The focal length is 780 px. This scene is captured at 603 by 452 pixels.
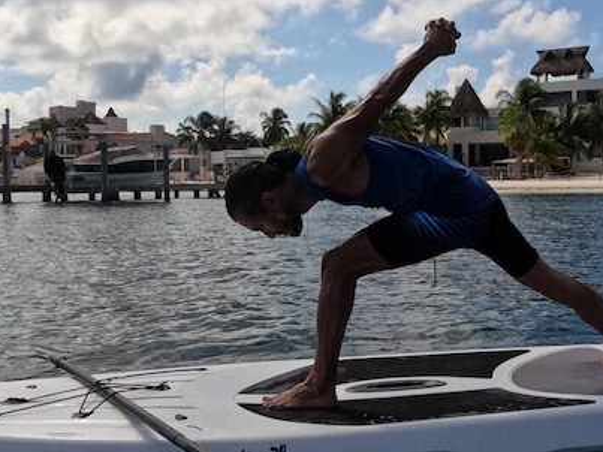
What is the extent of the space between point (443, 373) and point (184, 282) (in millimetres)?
10256

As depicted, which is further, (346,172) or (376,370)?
(376,370)

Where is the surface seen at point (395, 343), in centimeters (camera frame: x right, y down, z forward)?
(107, 133, 877)

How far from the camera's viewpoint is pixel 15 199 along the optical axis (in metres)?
73.2

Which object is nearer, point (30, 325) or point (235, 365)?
point (235, 365)

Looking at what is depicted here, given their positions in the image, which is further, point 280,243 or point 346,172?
point 280,243

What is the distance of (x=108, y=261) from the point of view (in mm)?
19790

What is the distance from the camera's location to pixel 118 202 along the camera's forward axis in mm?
64402

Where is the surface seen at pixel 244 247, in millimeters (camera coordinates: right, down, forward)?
(-1596, 621, 22892)

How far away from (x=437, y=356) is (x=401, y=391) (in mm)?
1014

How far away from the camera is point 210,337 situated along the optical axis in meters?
9.57

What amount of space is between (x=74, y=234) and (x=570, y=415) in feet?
89.6

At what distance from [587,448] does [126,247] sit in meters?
20.5

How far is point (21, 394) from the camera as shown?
5473 mm

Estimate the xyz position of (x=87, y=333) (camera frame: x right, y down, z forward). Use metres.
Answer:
(-2.64, 1.34, 10.23)

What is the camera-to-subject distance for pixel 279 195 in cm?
423

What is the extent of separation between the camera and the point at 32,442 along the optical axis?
184 inches

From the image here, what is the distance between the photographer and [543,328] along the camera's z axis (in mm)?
9149

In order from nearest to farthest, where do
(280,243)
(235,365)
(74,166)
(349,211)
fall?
(235,365), (280,243), (349,211), (74,166)

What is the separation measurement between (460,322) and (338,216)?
3208cm

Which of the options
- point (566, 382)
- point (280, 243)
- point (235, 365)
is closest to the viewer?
point (566, 382)

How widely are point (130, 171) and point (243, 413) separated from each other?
68.8m

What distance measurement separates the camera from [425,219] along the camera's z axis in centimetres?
437
